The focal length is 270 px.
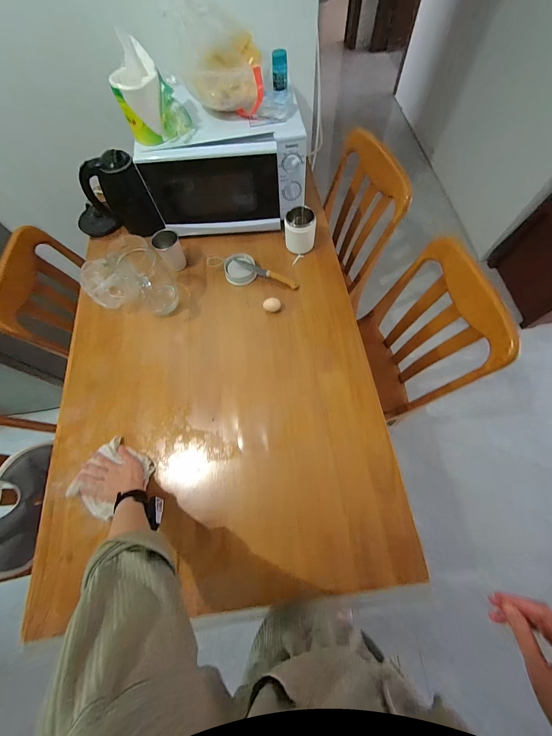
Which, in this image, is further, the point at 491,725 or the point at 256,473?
the point at 491,725

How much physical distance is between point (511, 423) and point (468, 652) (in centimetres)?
110.8

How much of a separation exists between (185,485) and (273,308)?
0.515 meters

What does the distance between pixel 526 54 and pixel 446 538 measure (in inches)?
96.02

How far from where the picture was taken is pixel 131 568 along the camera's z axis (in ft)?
1.229

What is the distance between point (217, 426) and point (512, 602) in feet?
1.898

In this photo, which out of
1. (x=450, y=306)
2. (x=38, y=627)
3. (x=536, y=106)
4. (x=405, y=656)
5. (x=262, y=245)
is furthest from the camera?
(x=536, y=106)

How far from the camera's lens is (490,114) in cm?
167.2

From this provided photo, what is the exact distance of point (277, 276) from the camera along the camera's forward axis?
2.674 feet

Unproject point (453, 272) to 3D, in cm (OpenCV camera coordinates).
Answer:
(50.0, -27.0, 76.7)

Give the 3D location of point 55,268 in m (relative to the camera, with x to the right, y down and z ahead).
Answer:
(-0.822, -0.371, 1.012)

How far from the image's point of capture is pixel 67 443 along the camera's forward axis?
2.290 ft

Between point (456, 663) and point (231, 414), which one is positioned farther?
point (456, 663)

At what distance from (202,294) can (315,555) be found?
0.743m

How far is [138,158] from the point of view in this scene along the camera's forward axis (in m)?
0.702

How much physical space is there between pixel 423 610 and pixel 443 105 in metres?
3.062

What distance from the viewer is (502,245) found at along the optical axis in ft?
5.421

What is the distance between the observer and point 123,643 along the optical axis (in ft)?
0.812

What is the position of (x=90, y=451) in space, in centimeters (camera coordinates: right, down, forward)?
(-47.1, 21.2, 69.0)

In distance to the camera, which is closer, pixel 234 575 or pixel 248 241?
pixel 234 575

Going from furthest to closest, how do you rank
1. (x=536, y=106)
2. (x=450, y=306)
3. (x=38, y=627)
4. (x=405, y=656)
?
(x=536, y=106)
(x=405, y=656)
(x=450, y=306)
(x=38, y=627)

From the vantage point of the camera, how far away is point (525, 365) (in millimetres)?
1521

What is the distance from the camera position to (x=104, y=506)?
616 millimetres
